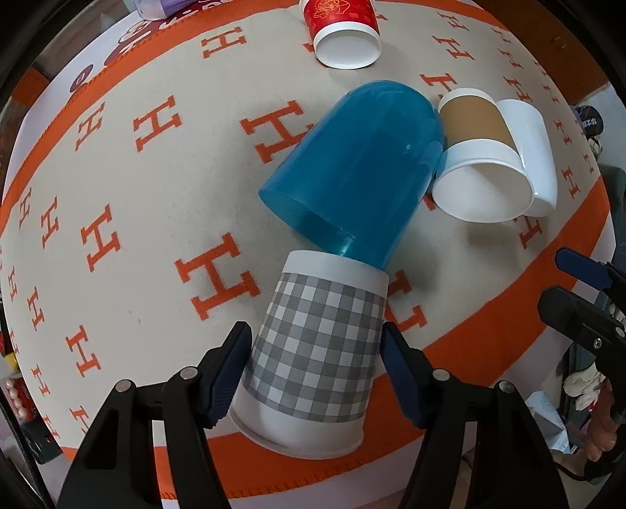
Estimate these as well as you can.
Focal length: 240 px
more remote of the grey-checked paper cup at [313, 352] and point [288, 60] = Point [288, 60]
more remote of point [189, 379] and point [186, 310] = Point [186, 310]
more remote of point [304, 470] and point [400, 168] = Point [304, 470]
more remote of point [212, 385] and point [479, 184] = Point [479, 184]
